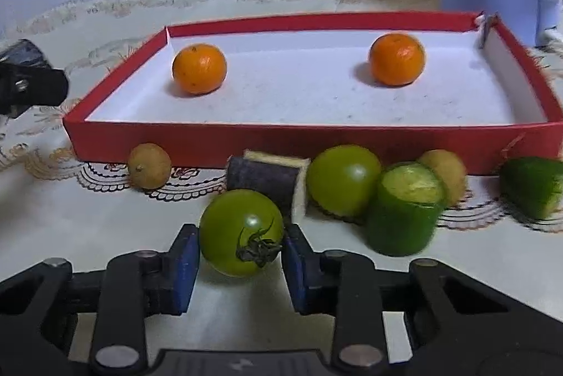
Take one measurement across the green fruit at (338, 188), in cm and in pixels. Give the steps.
Actual span ≈ 3.4 cm
Edges: (330, 213), (353, 145)
Span in the image = √((353 − 330)² + (213 − 145)²) = 72 px
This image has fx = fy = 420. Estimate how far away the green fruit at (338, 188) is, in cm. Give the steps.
Distance from the camera = focal length × actual span ÷ span in the image = 420 × 3.4 ÷ 72 = 19.8 cm
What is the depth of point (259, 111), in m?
0.298
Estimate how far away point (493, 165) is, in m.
0.195
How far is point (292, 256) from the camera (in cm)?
11.2
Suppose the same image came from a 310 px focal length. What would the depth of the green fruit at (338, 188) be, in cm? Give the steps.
Distance from the camera = focal length × actual span ÷ span in the image = 310 × 3.4 ÷ 72 = 14.6 cm
